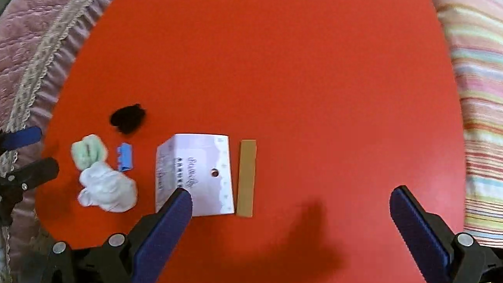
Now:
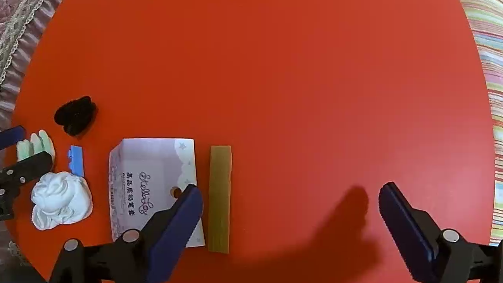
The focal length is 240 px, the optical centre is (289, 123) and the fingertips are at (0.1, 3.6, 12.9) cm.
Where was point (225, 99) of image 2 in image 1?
[250, 108]
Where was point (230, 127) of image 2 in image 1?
[255, 127]
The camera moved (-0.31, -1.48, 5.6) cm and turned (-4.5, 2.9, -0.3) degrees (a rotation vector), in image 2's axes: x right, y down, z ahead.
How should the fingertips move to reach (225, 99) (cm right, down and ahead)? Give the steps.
Match in image 1: (250, 108)
Lens distortion: too large to triangulate
Depth ~ 14.5 cm
Right of the camera = (x - centre x) * depth / focal length = (225 - 289) * 14.5 / 240 = -3.9 cm
Down from the camera = (y - centre y) * depth / focal length = (99 - 123) * 14.5 / 240 = -1.4 cm
Offset = (right, down, depth) - fingertips = (-3.9, -1.4, 14.5) - (0.1, 3.6, 12.9) = (-4.0, -5.0, 1.6) cm
If I closed now, would that point be between the fingertips? no
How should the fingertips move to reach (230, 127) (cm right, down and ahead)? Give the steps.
Match in image 1: (255, 127)
Lens distortion: small
Without the rotation = (255, 127) rotated by (4.5, -2.9, 0.3) degrees = (242, 108)
Shift in y = 108 - 127 = -19 px
Pixels from centre = 108 - 123 = -15 px
Depth = (focal length * move down - pixels from centre * move ahead) / shift = (240 * (-1.48) - (-15) * 5.6) / (-19) = (-355.2 - (-84)) / (-19) = -271.2 / (-19) = 14.3 cm
Right of the camera = (x - centre x) * depth / focal length = (230 - 289) * 14.3 / 240 = -3.5 cm
Down from the camera = (y - centre y) * depth / focal length = (127 - 123) * 14.3 / 240 = 0.2 cm
Offset = (right, down, depth) - fingertips = (-3.5, 0.2, 14.3) - (0.1, 3.6, 12.9) = (-3.6, -3.4, 1.4) cm
If I closed now, would that point be between the fingertips? no
